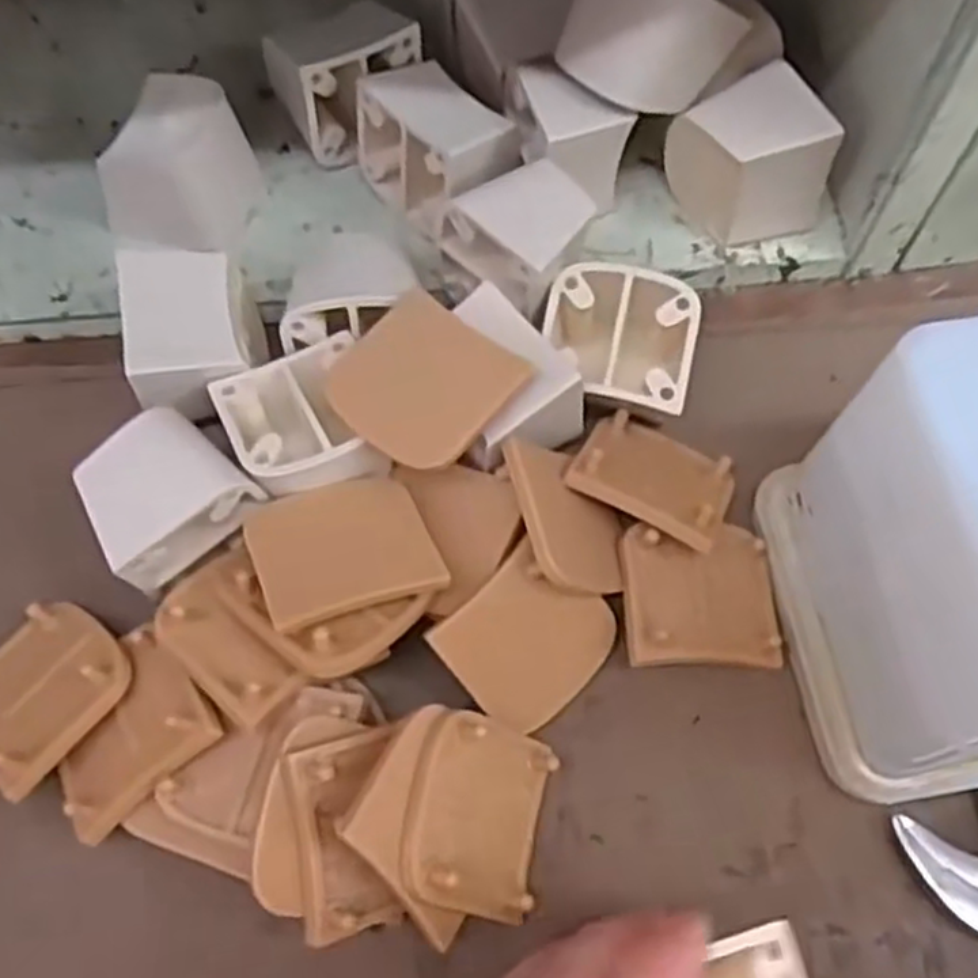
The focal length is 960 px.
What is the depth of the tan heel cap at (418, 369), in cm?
30.6
